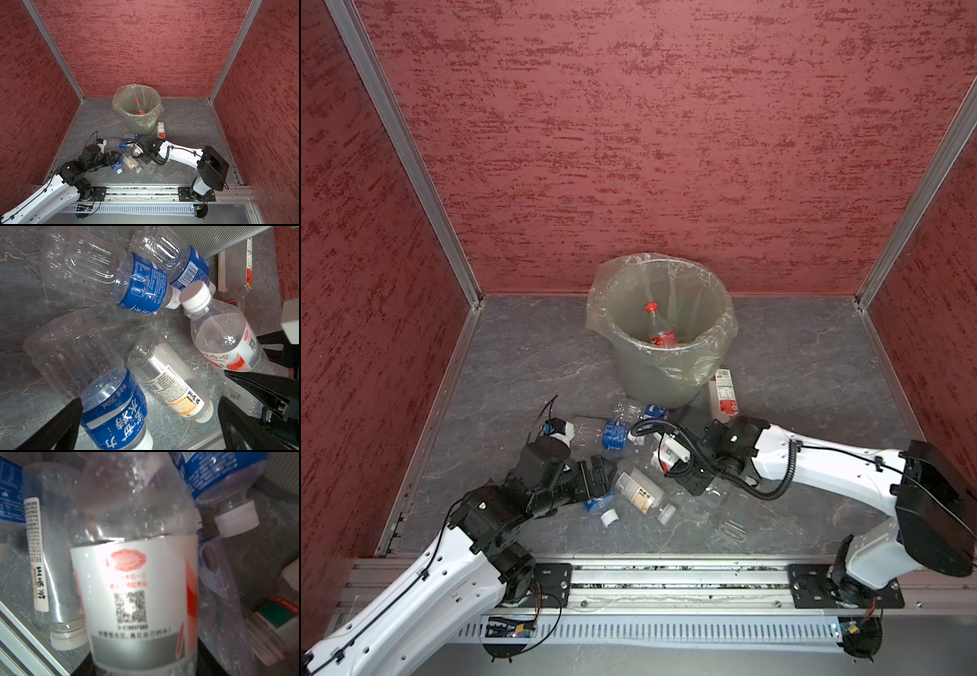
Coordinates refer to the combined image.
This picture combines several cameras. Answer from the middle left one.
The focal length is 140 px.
[INFO] the blue-labelled bottle at (112, 408) camera range: 0.118 meters
[INFO] end effector centering move for the blue-labelled bottle at (112, 408): 0.031 meters to the left; 0.024 meters down
[INFO] left or right from the gripper to the white-and-orange bottle at (169, 385): Right
[INFO] the white-and-orange bottle at (169, 385) distance along gripper axis: 0.057 meters
